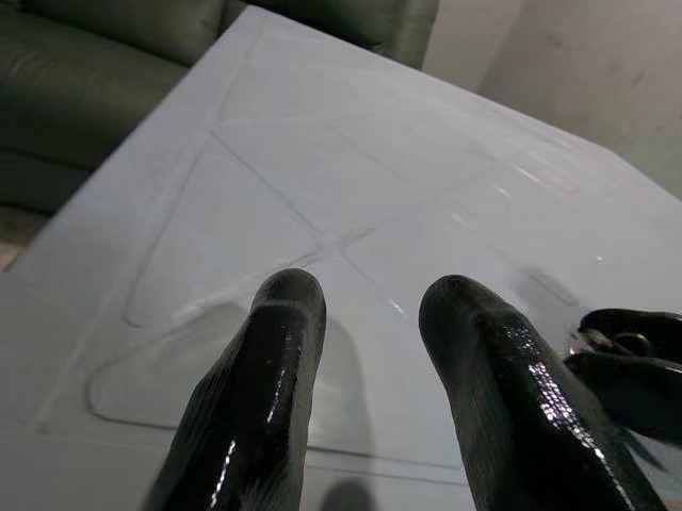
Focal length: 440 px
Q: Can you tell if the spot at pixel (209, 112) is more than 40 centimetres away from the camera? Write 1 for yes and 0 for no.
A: 0
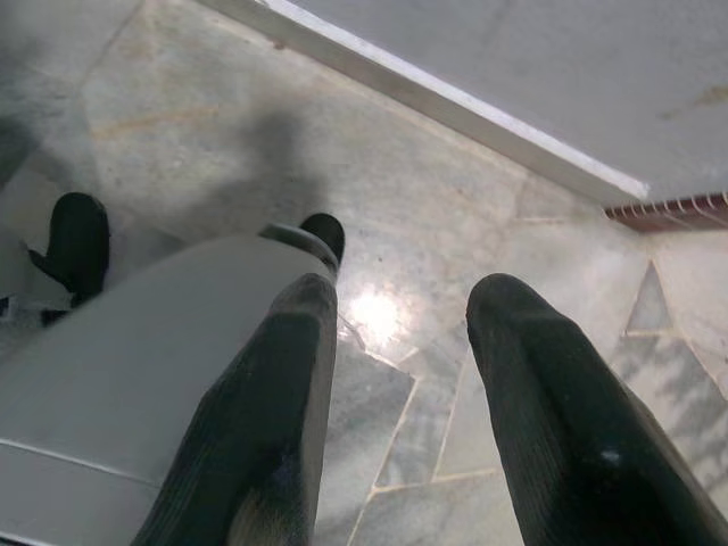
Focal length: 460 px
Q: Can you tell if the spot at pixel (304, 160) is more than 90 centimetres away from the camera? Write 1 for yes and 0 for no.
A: 0
